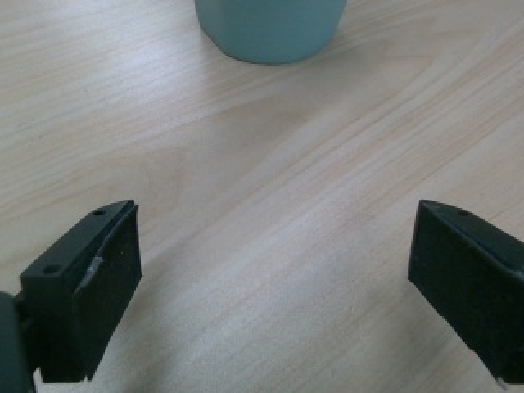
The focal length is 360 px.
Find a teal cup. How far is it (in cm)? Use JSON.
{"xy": [269, 31], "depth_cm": 15.3}
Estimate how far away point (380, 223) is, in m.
0.125
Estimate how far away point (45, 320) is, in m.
0.063
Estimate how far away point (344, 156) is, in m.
0.141
